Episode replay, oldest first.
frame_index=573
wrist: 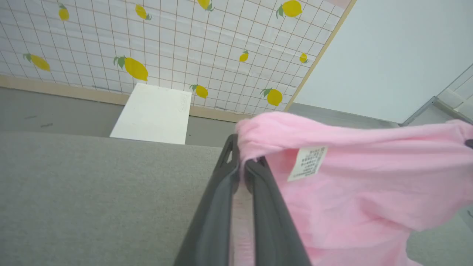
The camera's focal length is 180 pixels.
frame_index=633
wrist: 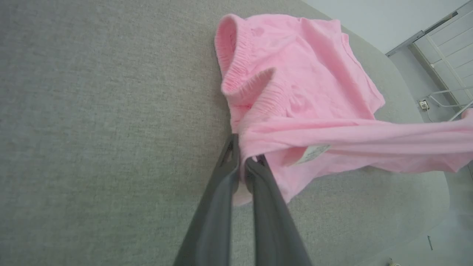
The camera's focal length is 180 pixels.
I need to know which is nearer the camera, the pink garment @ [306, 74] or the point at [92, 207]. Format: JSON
{"answer": "point at [92, 207]"}
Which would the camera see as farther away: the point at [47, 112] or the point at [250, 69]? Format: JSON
{"answer": "point at [250, 69]"}
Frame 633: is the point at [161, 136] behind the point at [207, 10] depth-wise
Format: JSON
{"answer": false}
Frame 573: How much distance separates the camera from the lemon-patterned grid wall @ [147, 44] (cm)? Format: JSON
{"answer_cm": 62.4}
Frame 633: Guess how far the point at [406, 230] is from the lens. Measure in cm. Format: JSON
{"answer_cm": 25.7}
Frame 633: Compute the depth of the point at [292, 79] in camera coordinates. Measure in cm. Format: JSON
{"answer_cm": 20.8}
